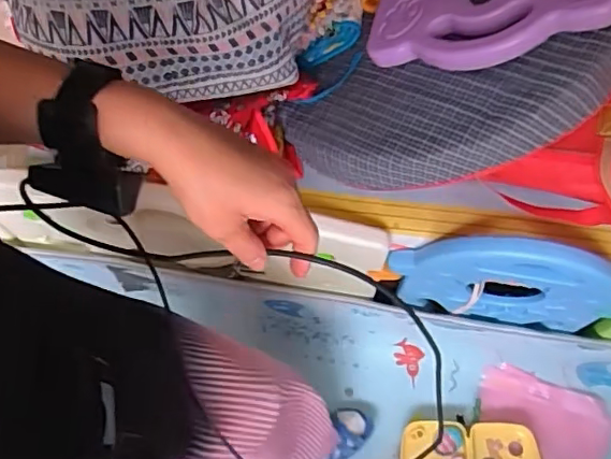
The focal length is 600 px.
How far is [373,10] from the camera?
958 millimetres

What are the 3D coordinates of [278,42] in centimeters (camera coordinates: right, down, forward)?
(-3.7, -26.2, 83.1)

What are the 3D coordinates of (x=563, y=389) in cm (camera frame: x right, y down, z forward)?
(57.2, 35.3, 134.7)

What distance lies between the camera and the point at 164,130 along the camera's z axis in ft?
1.26

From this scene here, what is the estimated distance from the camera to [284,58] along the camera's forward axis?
0.85 meters

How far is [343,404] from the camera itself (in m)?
1.36

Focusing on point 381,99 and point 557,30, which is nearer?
point 557,30

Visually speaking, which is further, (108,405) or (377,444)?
(377,444)

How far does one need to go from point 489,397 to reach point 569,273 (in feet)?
1.80

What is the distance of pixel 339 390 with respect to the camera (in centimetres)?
136.7

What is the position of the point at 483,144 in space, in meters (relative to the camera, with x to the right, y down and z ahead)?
(0.230, -0.110, 0.772)

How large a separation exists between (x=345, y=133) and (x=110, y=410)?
1.959ft

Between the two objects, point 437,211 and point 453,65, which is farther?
point 437,211

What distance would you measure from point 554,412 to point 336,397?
1.563 ft

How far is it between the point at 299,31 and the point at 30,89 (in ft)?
1.91

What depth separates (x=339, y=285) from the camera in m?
1.17

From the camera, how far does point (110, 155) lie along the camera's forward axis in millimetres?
402

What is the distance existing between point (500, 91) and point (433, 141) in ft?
0.35

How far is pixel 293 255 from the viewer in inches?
17.98

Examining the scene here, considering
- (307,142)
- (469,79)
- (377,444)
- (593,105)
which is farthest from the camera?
(377,444)

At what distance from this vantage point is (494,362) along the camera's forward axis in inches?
53.16

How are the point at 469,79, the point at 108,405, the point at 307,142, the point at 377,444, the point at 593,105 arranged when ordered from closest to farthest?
the point at 108,405 → the point at 593,105 → the point at 469,79 → the point at 307,142 → the point at 377,444

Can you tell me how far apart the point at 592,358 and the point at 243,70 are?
35.71 inches
